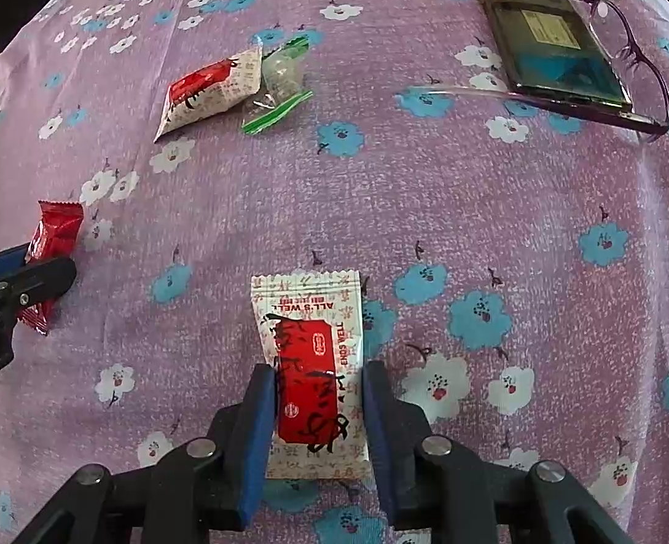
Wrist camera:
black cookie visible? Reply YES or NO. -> NO
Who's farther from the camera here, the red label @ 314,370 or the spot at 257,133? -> the spot at 257,133
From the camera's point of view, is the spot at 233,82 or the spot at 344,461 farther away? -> the spot at 233,82
